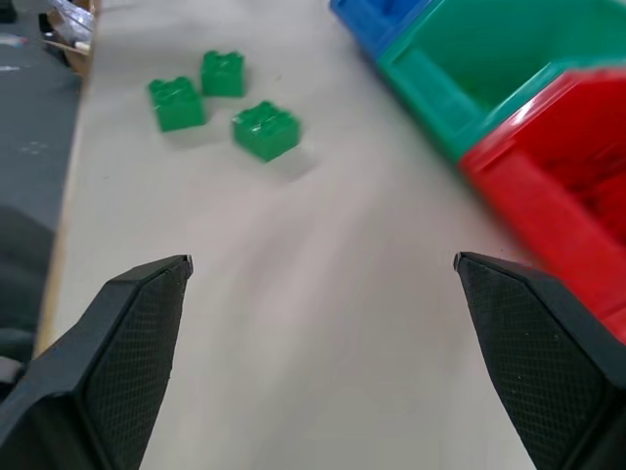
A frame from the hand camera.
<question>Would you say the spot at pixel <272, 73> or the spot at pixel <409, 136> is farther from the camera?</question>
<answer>The spot at pixel <272, 73></answer>
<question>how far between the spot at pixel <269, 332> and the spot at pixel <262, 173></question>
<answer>Approximately 4.1 inches</answer>
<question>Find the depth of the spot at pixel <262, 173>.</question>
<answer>Approximately 9.2 inches</answer>
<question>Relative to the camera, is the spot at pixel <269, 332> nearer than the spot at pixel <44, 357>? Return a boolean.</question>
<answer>False</answer>
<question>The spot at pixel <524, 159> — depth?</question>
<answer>Approximately 7.6 inches</answer>
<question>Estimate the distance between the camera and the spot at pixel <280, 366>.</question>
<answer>Approximately 6.1 inches</answer>
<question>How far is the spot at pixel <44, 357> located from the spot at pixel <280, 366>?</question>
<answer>Approximately 4.3 inches</answer>
